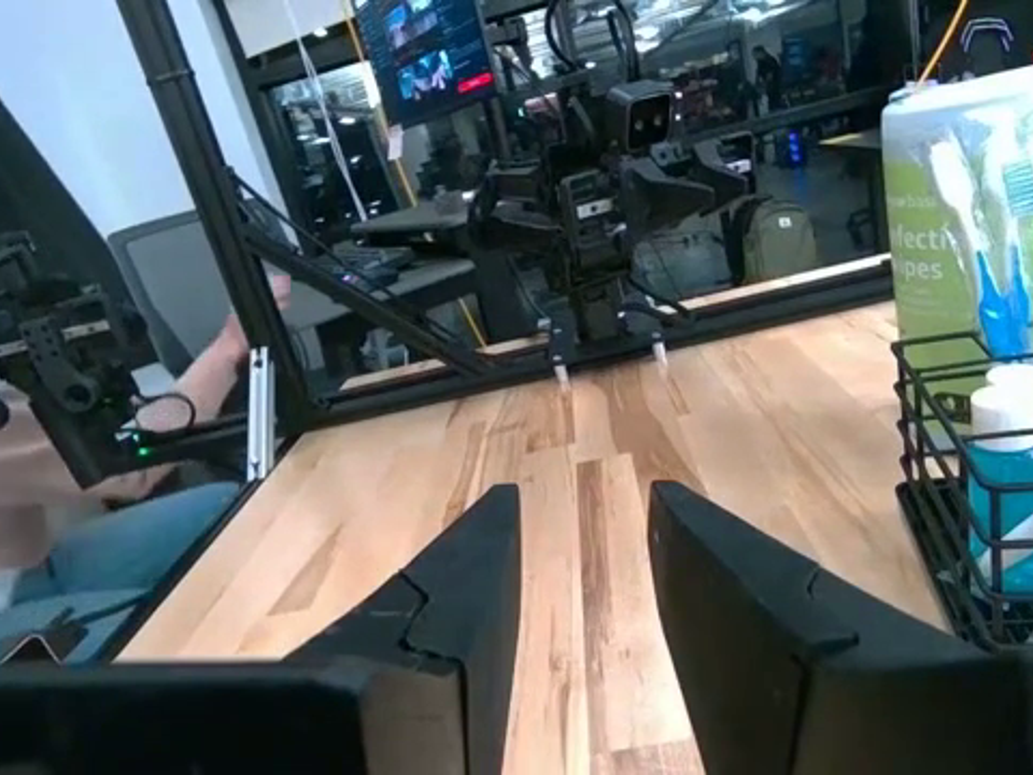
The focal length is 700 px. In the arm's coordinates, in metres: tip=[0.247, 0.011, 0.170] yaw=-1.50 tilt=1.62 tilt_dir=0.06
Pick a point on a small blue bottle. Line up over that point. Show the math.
Small blue bottle: pixel (1014, 461)
Spot straight below the gripper: below the picture
Offset right in the picture ≈ 0.159 m
Offset up in the picture ≈ 0.153 m
Picture right, in the arm's axes = (cos(yaw), sin(yaw)) = (cos(-1.50), sin(-1.50)) = (0.071, -0.997)
Picture up, in the arm's axes = (-sin(yaw), cos(yaw)) = (0.997, 0.071)
Move = offset right · picture right + offset up · picture up = 0.159 · (0.071, -0.997) + 0.153 · (0.997, 0.071) = (0.164, -0.148) m
New position = tip + move = (0.247, 0.011) + (0.164, -0.148) = (0.411, -0.137) m
Distance to move = √(0.164² + (-0.148)²) = 0.221 m
Lined up already (within 0.02 m)? 0.221 ≥ 0.02, so no
